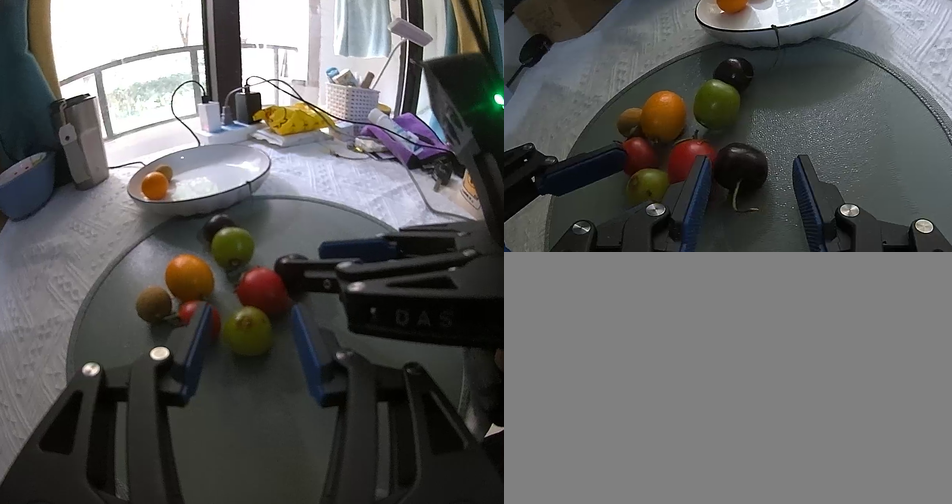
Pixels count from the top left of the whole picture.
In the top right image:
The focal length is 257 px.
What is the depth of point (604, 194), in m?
0.161
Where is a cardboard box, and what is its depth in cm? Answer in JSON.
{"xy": [562, 5], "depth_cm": 35.6}
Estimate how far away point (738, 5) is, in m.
0.260
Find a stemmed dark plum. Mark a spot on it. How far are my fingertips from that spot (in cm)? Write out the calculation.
Where the fingertips would meet: at (752, 165), depth ~ 12.9 cm
Stemmed dark plum: at (741, 165), depth ~ 12.4 cm
Ahead = object depth - fingertip depth = 12.4 - 12.9 = -0.5 cm
Right of the fingertips ~ -0.6 cm
Down from the fingertips ~ -0.1 cm
Total distance = sqrt(ahead**2 + right**2 + down**2) = sqrt((-0.5)**2 + (-0.6)**2 + (-0.1)**2) = 0.8 cm
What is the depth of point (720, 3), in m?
0.261
